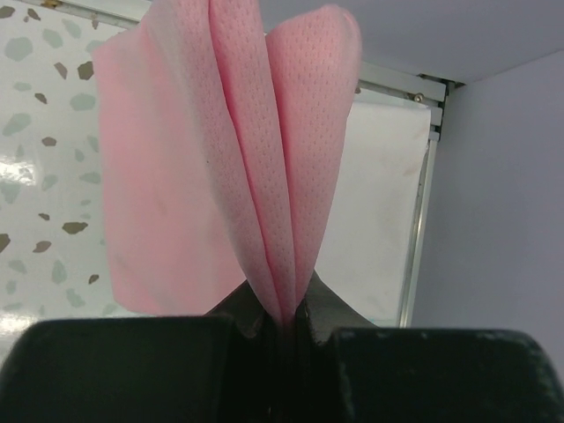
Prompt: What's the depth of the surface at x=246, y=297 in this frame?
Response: 0.093 meters

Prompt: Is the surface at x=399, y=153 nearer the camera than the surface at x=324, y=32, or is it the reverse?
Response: the surface at x=324, y=32

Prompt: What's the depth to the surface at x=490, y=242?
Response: 0.364 meters

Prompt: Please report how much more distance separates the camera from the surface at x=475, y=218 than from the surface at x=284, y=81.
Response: 0.305 meters

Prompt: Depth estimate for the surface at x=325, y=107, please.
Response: 0.083 meters

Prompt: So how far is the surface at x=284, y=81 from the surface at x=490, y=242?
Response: 0.360 meters

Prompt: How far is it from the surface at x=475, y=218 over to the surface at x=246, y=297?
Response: 0.368 meters

